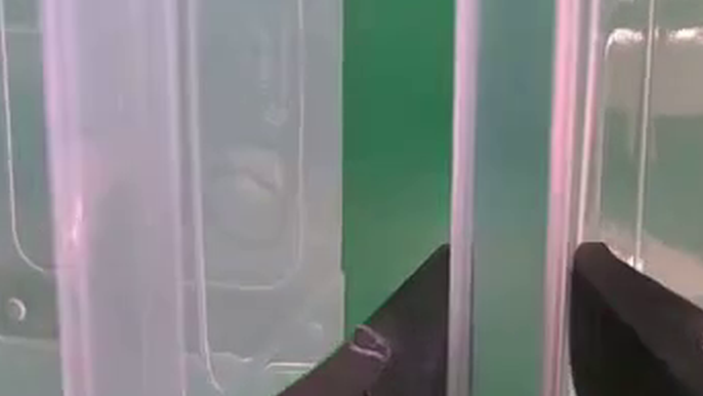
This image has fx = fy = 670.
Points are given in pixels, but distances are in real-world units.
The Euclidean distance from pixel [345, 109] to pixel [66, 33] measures 11 cm.
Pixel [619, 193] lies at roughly 20 cm from the camera.
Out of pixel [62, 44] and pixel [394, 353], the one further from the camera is pixel [62, 44].
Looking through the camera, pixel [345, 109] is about 23 cm away.
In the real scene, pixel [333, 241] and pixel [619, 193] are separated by 10 cm, point to point.
